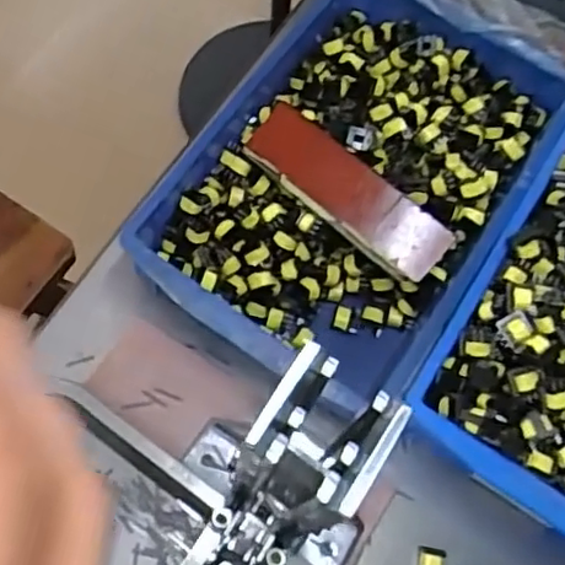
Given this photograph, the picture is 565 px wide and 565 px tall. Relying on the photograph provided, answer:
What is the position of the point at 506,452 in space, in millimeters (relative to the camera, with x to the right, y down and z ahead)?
(152, 115, 534)

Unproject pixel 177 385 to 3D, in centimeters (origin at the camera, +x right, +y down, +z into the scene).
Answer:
(-8.7, 8.4, 61.0)

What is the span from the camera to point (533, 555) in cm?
58.9

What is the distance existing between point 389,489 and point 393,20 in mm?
411

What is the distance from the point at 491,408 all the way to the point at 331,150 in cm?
23.1

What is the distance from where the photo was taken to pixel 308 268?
633 millimetres

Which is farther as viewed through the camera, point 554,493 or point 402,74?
point 402,74

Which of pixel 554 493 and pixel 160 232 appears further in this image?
pixel 160 232

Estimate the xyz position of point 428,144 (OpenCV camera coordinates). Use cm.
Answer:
(12.2, -11.7, 63.5)

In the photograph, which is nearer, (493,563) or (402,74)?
(493,563)

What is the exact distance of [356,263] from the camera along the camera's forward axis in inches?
24.32

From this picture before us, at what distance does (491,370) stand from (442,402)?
0.043 metres

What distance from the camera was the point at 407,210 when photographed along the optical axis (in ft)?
1.935

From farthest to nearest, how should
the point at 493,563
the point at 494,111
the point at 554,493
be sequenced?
the point at 494,111, the point at 493,563, the point at 554,493

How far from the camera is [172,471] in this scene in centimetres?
56.5

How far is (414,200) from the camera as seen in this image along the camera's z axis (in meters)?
0.610

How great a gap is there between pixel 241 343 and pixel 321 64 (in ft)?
0.899

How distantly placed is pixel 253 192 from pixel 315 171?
5.5cm

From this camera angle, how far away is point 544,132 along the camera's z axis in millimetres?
639

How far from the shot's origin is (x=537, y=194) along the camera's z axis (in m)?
0.608

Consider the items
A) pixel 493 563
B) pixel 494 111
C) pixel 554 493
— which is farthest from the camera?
pixel 494 111

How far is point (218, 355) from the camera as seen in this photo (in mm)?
626

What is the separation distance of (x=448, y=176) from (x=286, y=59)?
0.583ft
